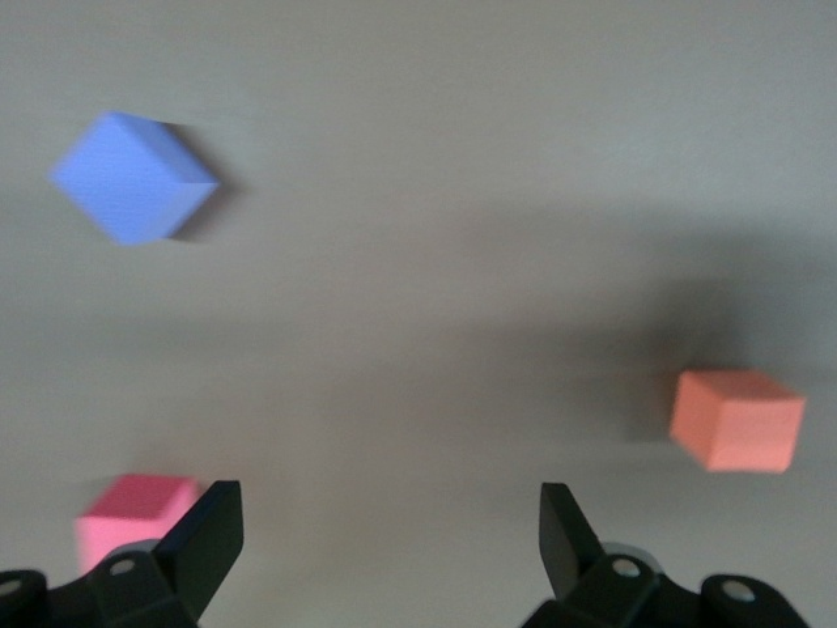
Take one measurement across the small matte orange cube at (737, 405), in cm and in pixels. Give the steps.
Real size ≈ 8.1 cm
Edges: (735, 470), (739, 370)
Size in the image = √((739 - 735)² + (470 - 370)²) = 100 px
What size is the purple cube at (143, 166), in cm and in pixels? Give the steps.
Real size ≈ 7.8 cm
Edges: (91, 219), (173, 137)
Size in the image = √((173 - 91)² + (219 - 137)²) = 116 px
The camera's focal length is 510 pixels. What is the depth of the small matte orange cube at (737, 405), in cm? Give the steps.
Depth = focal length × real size / size in the image = 510 × 8.1 / 100 = 41.3 cm
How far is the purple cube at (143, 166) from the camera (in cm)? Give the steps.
Depth = focal length × real size / size in the image = 510 × 7.8 / 116 = 34.3 cm
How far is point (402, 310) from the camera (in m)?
0.407
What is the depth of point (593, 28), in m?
0.355
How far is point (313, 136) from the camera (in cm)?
37.0
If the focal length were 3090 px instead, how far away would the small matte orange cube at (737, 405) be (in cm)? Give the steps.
Depth = focal length × real size / size in the image = 3090 × 8.1 / 100 = 250.3 cm
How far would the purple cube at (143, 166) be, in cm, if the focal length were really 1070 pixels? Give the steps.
Depth = focal length × real size / size in the image = 1070 × 7.8 / 116 = 71.9 cm
